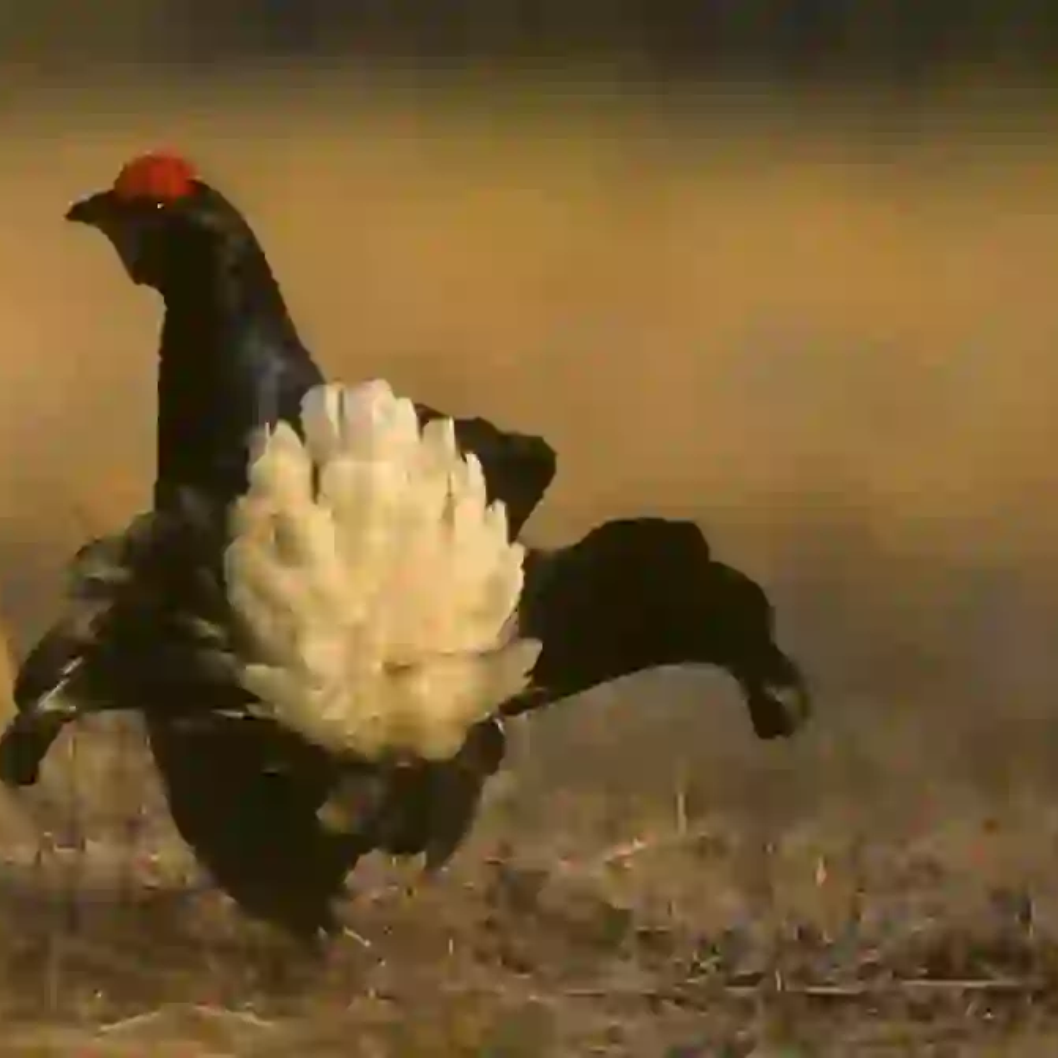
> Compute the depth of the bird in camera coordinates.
The depth is 1.39 m.
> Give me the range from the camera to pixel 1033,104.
1.49 m or so.
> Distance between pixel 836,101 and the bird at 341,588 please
Around 0.38 m.
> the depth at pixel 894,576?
Estimated at 1.44 m.
